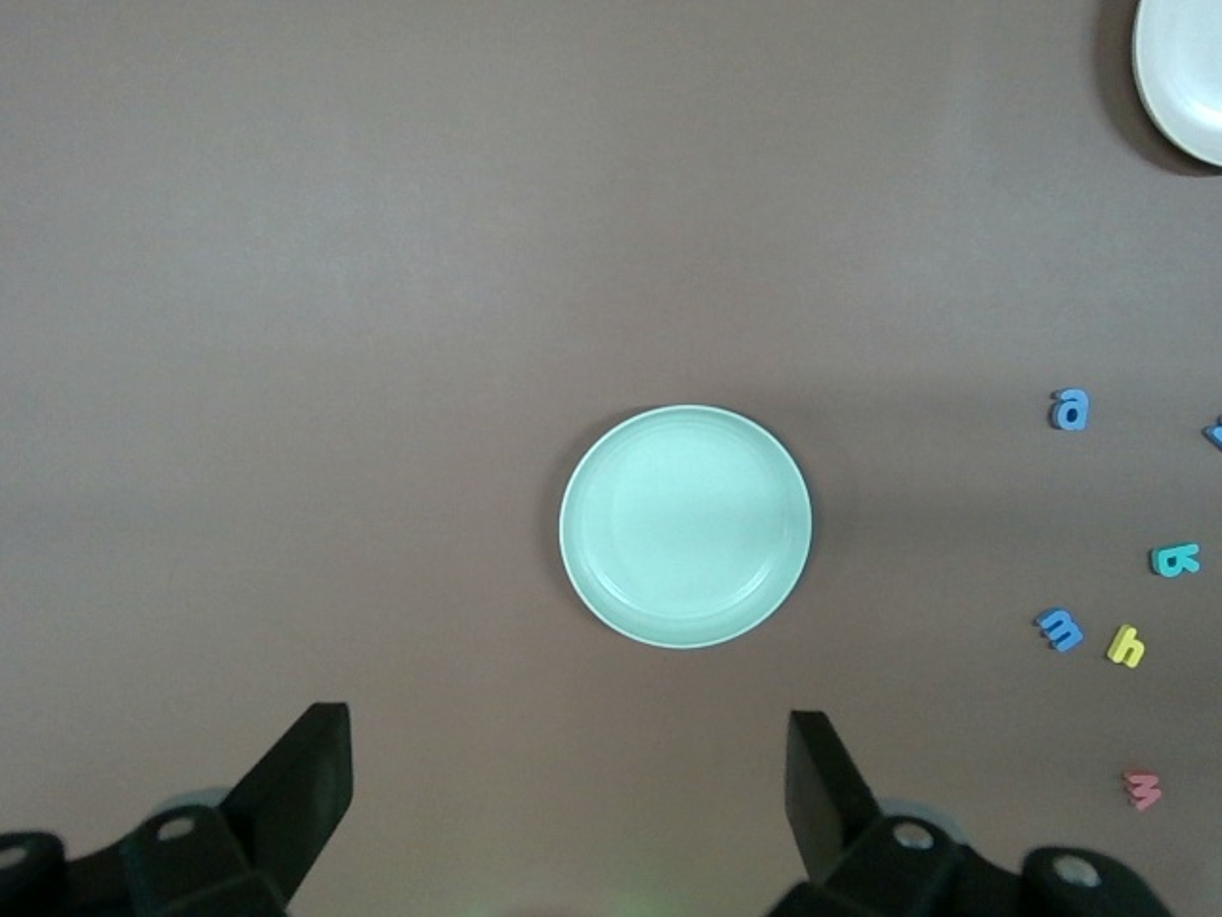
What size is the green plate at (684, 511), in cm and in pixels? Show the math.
Real span: about 19.9 cm
Opposite edges: (560, 526), (812, 526)
Apparent span = 812 - 560 = 252 px
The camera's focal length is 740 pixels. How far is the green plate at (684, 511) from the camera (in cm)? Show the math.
Depth = focal length * real span / apparent span = 740 * 19.9 / 252 = 58.4 cm
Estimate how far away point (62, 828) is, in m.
0.651
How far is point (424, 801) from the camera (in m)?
0.656
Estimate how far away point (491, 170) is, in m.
0.551
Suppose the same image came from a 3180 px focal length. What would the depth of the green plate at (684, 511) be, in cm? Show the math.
Depth = focal length * real span / apparent span = 3180 * 19.9 / 252 = 251.1 cm
